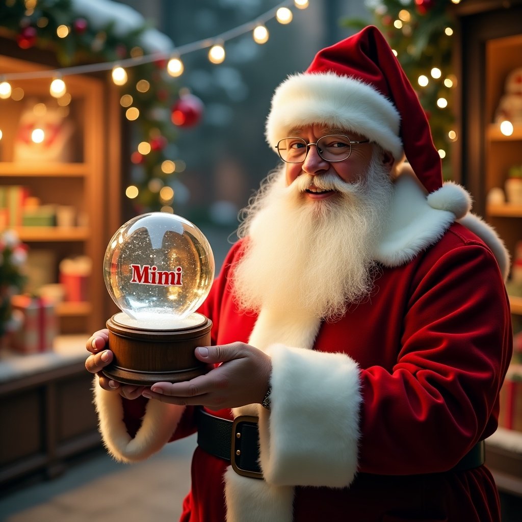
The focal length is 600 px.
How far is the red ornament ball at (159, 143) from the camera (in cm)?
405.1
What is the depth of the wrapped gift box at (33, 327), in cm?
355.9
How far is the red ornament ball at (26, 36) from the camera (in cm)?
322.5
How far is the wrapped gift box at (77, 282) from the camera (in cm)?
394.9
